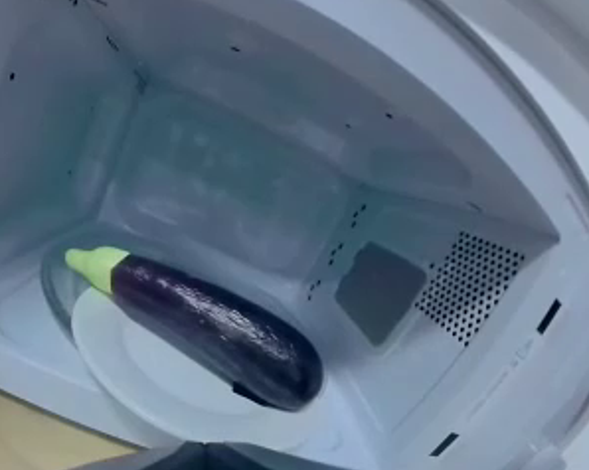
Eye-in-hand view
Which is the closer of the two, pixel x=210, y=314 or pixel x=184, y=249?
pixel x=210, y=314
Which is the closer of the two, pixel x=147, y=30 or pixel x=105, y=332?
pixel x=105, y=332
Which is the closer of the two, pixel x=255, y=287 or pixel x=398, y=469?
pixel x=398, y=469
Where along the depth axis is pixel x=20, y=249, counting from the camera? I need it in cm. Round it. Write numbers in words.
fifteen centimetres
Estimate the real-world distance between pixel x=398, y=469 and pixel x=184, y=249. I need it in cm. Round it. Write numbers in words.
thirty-two centimetres
